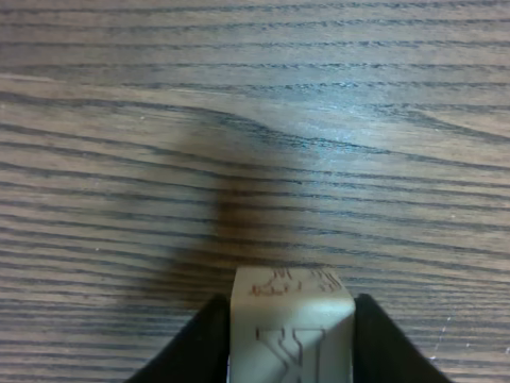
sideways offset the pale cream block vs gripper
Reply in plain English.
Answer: 0.2 cm right, roughly.
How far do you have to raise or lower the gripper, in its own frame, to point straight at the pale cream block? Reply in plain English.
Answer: 1.3 cm up in the wrist view.
